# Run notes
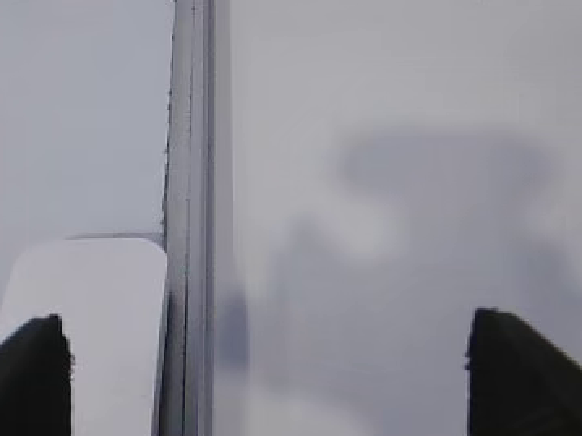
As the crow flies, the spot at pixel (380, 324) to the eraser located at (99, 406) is 12.4 centimetres.
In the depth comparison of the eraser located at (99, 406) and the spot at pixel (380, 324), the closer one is the eraser located at (99, 406).
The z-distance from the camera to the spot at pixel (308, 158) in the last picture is 38.9 centimetres.
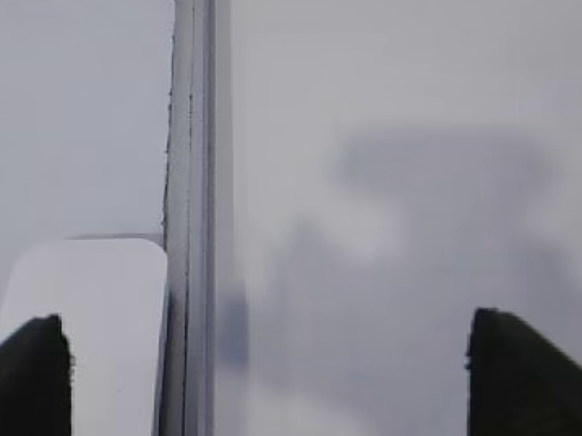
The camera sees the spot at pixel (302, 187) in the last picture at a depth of 38.0 centimetres.
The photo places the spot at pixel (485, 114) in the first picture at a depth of 40.3 centimetres.
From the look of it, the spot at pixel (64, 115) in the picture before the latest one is 40.1 centimetres from the camera.
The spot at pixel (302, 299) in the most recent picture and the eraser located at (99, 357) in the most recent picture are 9.7 centimetres apart.
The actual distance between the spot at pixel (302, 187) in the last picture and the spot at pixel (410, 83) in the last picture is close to 8.8 centimetres.
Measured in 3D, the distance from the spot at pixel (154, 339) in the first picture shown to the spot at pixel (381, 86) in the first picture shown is 19.5 centimetres.
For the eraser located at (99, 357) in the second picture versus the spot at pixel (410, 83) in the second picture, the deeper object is the spot at pixel (410, 83) in the second picture.
